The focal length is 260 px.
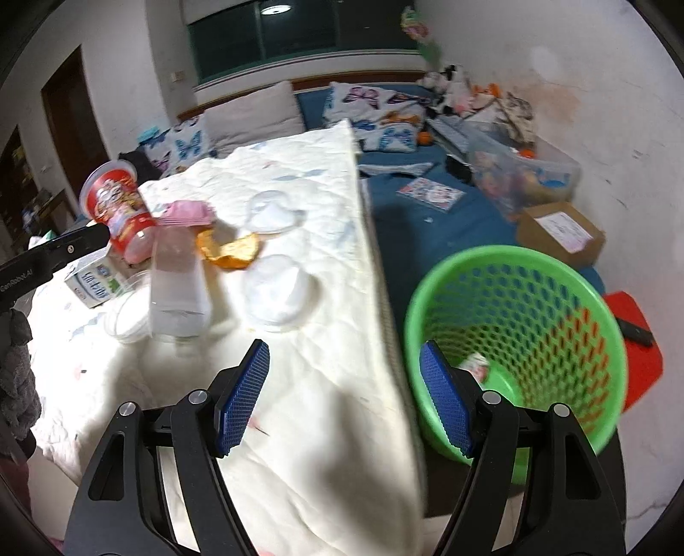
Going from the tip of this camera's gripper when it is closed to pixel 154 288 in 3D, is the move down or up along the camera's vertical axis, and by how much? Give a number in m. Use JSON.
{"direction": "up", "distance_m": 0.027}

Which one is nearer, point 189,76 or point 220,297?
point 220,297

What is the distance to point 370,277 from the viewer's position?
231 mm

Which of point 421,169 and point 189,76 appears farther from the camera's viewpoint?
point 189,76

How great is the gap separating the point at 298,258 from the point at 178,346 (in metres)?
0.145

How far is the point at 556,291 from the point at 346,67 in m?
2.271

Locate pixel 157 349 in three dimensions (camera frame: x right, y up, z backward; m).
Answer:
(-0.174, -0.069, -0.195)

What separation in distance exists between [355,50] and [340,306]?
240.1 centimetres

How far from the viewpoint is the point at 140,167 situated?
1.338 metres

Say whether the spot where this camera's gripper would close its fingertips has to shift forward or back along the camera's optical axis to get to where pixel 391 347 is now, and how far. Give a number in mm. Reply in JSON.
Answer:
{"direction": "forward", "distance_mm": 60}

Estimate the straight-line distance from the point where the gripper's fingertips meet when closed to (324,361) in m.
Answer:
0.058

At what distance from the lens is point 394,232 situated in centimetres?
76.3

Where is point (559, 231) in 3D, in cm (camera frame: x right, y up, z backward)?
(66.7, 13.8, -60.5)

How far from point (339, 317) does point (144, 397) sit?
18.7cm

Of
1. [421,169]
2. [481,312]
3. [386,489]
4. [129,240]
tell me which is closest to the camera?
[386,489]

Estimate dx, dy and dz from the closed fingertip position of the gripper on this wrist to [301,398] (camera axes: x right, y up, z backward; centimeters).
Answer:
(-3.0, -4.5, -3.2)

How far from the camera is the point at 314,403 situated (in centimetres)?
15.8

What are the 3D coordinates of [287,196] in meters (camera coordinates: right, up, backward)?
(-0.078, 0.109, -0.345)

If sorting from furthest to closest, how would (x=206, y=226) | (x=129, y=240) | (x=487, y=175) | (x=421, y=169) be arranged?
(x=421, y=169) → (x=487, y=175) → (x=206, y=226) → (x=129, y=240)

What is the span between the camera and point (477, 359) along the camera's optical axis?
0.391 m

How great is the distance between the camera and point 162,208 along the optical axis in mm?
415

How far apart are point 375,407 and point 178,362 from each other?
0.165 metres

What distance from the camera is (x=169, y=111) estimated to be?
1387 mm

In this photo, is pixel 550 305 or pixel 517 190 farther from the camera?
pixel 517 190

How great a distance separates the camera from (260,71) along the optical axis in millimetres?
1662

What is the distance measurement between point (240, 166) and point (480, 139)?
2.647ft

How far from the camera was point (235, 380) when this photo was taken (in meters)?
0.082
